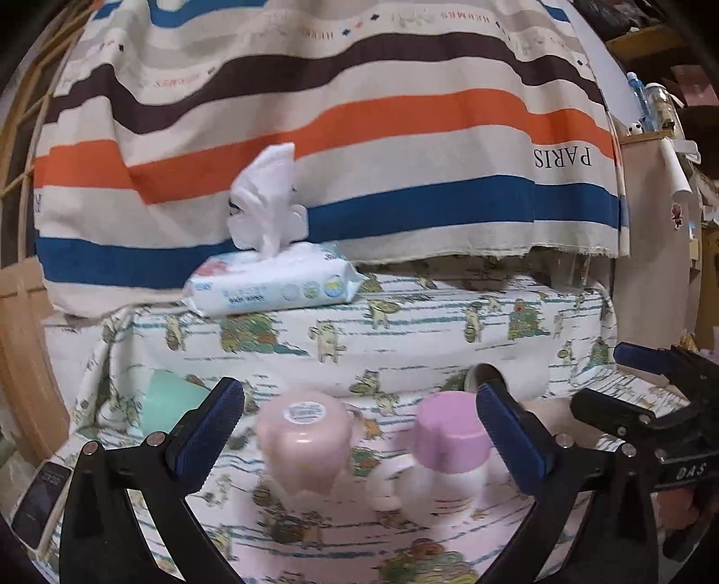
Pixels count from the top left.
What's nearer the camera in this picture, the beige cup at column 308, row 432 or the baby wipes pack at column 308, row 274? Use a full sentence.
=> The nearer to the camera, of the beige cup at column 308, row 432 and the baby wipes pack at column 308, row 274, is the beige cup.
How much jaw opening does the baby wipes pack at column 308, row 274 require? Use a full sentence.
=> The baby wipes pack at column 308, row 274 has a width of 0.063 metres.
